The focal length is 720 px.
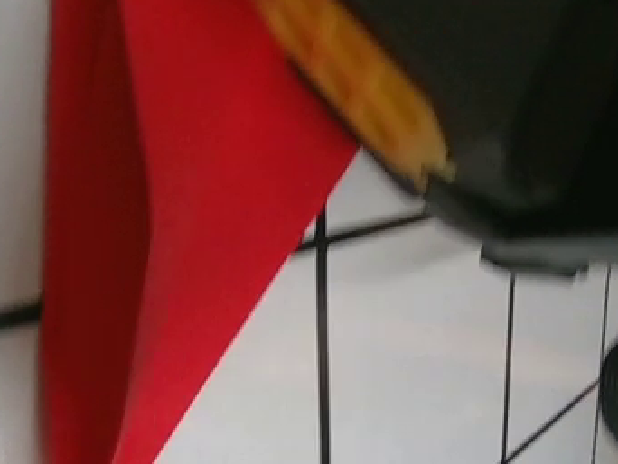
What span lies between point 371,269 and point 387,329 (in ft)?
0.063

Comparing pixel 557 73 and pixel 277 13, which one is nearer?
pixel 557 73

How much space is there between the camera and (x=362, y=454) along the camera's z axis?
18.6 centimetres

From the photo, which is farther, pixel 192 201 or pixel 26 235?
pixel 192 201

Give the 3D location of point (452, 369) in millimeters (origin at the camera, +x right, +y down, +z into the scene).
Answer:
(45, 43, 219)

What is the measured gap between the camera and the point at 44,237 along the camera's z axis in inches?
4.51

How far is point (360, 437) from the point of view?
0.185 metres

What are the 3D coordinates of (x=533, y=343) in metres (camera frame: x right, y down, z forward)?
(0.085, 0.042, 0.265)

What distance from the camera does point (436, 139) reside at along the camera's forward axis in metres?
0.113

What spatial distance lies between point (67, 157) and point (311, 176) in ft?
0.181

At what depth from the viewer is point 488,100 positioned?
0.328ft

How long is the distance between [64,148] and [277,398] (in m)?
0.074

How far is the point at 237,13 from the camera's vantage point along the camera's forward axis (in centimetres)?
13.4

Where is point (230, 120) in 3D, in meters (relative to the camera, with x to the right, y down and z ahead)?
(-0.015, -0.021, 0.137)

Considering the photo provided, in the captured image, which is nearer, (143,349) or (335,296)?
(143,349)

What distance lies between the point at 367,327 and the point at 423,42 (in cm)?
9.7

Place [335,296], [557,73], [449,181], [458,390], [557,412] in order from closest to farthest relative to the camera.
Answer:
1. [557,73]
2. [449,181]
3. [335,296]
4. [458,390]
5. [557,412]

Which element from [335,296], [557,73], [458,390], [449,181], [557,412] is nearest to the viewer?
[557,73]

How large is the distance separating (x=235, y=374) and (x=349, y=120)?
5.7cm

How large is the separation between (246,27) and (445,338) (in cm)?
11.7

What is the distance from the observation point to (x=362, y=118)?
13.4cm

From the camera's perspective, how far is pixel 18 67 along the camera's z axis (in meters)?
0.109

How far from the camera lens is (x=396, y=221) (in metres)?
0.187
